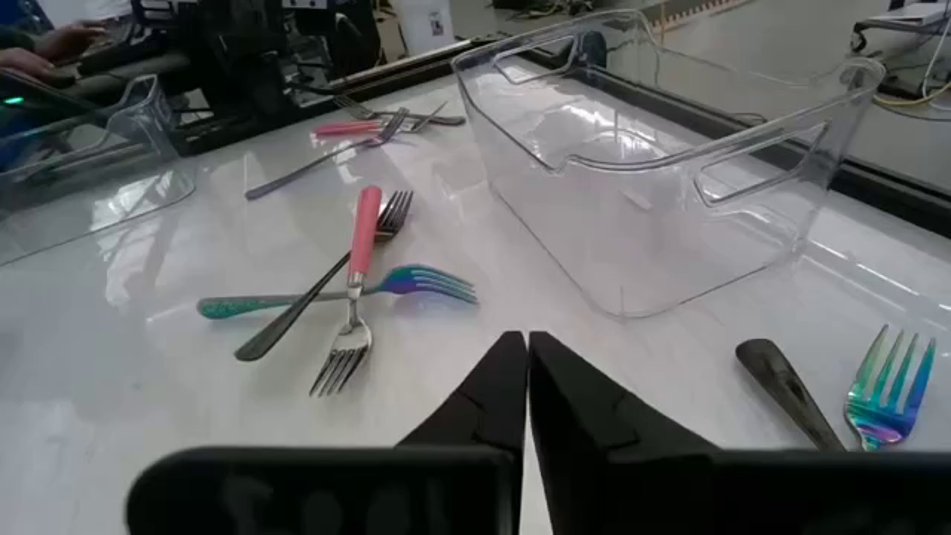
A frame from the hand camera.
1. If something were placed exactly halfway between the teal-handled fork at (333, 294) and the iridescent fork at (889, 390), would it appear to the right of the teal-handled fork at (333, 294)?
yes
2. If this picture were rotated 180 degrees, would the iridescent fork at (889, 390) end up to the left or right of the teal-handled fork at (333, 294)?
left
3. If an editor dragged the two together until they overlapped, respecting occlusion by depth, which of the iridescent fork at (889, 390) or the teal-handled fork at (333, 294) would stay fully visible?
the iridescent fork
